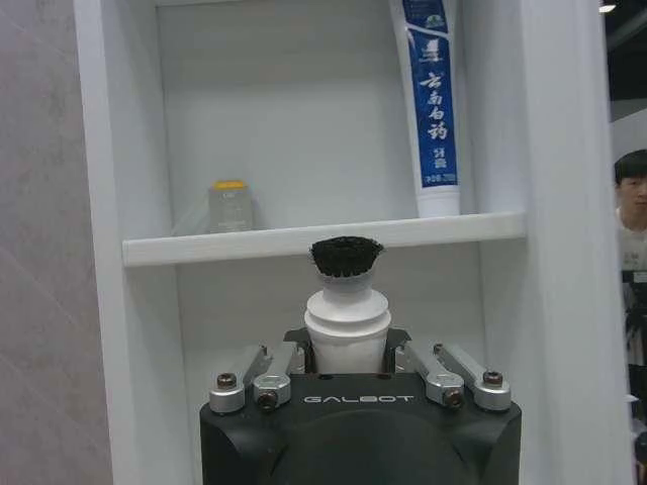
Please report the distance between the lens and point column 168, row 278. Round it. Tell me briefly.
I'd estimate 33 cm.
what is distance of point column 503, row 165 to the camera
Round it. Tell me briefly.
I'd say 28 cm.
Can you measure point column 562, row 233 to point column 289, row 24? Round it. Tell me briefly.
Around 27 cm, point to point.
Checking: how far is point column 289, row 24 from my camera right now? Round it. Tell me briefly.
It's 34 cm away.
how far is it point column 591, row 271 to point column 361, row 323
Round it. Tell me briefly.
I'd say 15 cm.
